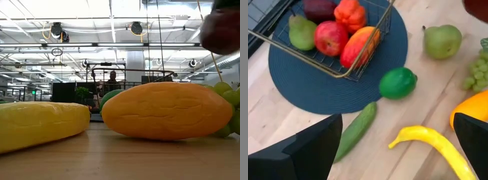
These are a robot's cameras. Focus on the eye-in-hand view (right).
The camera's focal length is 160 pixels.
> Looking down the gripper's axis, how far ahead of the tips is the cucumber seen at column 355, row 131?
201 mm
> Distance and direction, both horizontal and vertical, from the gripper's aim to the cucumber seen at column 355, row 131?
75 mm to the left, then 143 mm down
